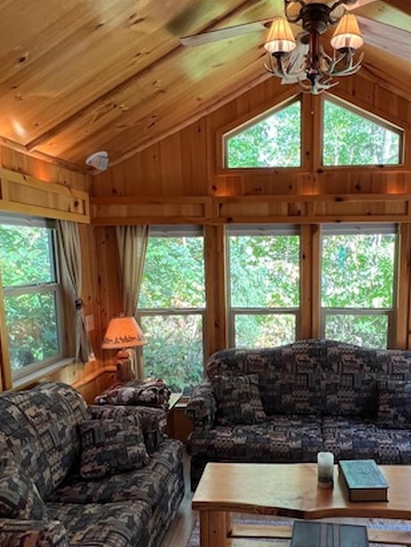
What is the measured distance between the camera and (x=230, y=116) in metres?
4.44

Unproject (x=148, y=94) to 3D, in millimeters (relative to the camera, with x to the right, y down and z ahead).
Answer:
(-373, -1263, 3692)

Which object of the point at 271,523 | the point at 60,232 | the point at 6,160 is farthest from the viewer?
the point at 60,232

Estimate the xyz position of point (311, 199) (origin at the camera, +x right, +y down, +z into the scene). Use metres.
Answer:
(0.97, -0.63, 4.21)

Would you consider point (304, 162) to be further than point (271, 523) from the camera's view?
Yes

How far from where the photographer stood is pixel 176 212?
14.7 feet

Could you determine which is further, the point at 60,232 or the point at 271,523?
the point at 60,232

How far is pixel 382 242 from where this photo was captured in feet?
13.7

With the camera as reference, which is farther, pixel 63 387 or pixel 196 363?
pixel 196 363

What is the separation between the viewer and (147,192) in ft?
15.1

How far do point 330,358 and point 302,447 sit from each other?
971 mm

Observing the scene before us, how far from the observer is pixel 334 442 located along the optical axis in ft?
10.5

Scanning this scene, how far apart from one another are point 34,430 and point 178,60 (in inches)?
99.9

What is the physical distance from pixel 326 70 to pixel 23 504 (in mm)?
2363

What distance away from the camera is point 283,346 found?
4.15 m

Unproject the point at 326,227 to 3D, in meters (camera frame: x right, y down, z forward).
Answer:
(1.12, -0.39, 4.26)

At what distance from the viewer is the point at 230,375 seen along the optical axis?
155 inches

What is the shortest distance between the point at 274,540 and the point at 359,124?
3.43 meters

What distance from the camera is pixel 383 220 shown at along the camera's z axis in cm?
407

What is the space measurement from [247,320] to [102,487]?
2153 mm

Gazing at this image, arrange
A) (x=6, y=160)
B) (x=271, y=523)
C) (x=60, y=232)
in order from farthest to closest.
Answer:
1. (x=60, y=232)
2. (x=6, y=160)
3. (x=271, y=523)

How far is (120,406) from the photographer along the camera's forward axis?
3476 millimetres

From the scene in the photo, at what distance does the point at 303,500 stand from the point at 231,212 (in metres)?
2.75
